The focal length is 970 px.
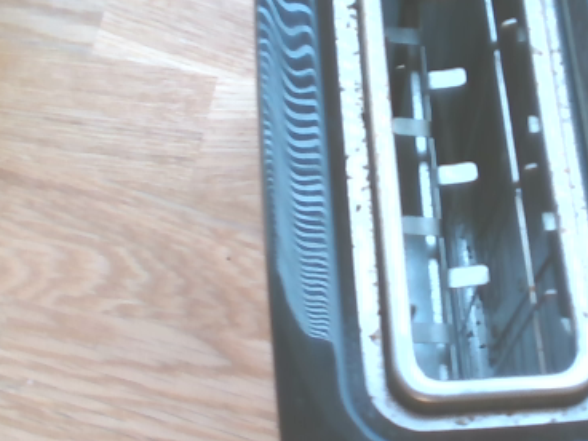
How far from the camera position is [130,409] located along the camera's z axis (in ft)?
1.011

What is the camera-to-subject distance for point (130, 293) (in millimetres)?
322

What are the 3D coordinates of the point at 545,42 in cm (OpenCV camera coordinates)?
(4.9, -3.5, 18.9)

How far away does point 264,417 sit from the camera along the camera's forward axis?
30.6cm

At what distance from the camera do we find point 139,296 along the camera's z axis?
32.2cm

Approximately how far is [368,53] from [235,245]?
15.7cm

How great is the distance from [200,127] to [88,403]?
103 mm

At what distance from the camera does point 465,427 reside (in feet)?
0.523

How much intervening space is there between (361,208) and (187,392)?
158mm

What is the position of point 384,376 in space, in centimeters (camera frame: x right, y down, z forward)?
(1.5, 2.6, 16.1)

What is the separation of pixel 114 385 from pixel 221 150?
0.292 ft

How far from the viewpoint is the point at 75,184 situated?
338mm

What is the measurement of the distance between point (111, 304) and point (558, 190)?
0.183m

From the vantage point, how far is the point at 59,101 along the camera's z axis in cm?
35.0

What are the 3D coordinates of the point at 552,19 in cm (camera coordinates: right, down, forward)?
(5.0, -3.9, 19.0)

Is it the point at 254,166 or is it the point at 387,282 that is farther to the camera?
the point at 254,166

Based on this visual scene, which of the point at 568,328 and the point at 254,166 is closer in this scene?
the point at 568,328

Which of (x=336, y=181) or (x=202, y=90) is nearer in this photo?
(x=336, y=181)

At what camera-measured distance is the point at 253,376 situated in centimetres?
31.1

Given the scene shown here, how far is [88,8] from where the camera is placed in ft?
1.193

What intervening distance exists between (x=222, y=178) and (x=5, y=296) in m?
0.082
